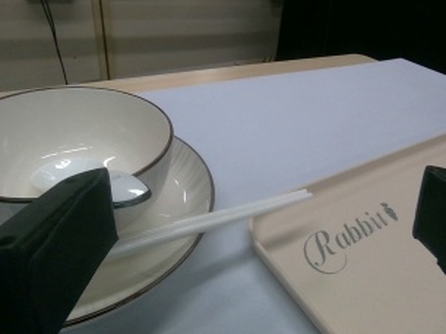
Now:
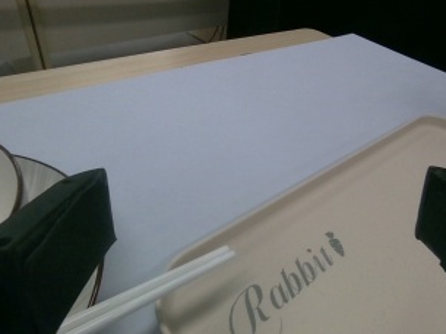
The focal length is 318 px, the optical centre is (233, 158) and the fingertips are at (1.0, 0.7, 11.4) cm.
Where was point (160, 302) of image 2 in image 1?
[252, 225]
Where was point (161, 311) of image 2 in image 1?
[253, 233]
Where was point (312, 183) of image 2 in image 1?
[367, 165]
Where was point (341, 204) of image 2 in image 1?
[393, 184]
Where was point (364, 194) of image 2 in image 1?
[414, 179]
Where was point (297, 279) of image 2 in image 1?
[357, 231]
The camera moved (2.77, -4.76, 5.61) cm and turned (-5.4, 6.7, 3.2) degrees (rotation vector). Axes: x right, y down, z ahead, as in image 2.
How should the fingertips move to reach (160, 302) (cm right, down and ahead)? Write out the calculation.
Same point in image 1: (252, 225)
Lens distortion: small
Corrected for the turn = (252, 225) rotated by (5.4, -6.7, -3.2) degrees = (218, 194)
Parallax in y = 194 - 302 = -108 px
Pixels from centre = 194 - 158 = 36 px
Depth = (focal length × move down - pixels from centre × move ahead) / parallax = (318 × (-4.76) - 36 × 5.61) / (-108) = (-1513.68 - 201.96) / (-108) = -1715.64 / (-108) = 15.9 cm
Right of the camera = (x - centre x) × depth / focal length = (160 - 233) × 15.9 / 318 = -3.7 cm
Down from the camera = (y - centre y) × depth / focal length = (302 - 158) × 15.9 / 318 = 7.2 cm
Offset = (right, down, depth) - fingertips = (-3.7, 7.2, 15.9) - (1.0, 0.7, 11.4) = (-4.7, 6.5, 4.5) cm
Would closing now pinch that exact spot? no
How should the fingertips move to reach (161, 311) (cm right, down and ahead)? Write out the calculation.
Same point in image 1: (253, 233)
Lens distortion: small
Corrected for the turn = (253, 233) rotated by (5.4, -6.7, -3.2) degrees = (219, 202)
Parallax in y = 202 - 311 = -109 px
Pixels from centre = 202 - 158 = 44 px
Depth = (focal length × move down - pixels from centre × move ahead) / parallax = (318 × (-4.76) - 44 × 5.61) / (-109) = (-1513.68 - 246.84) / (-109) = -1760.52 / (-109) = 16.2 cm
Right of the camera = (x - centre x) × depth / focal length = (161 - 233) × 16.2 / 318 = -3.7 cm
Down from the camera = (y - centre y) × depth / focal length = (311 - 158) × 16.2 / 318 = 7.8 cm
Offset = (right, down, depth) - fingertips = (-3.7, 7.8, 16.2) - (1.0, 0.7, 11.4) = (-4.7, 7.1, 4.8) cm
Would closing now pinch that exact spot? no
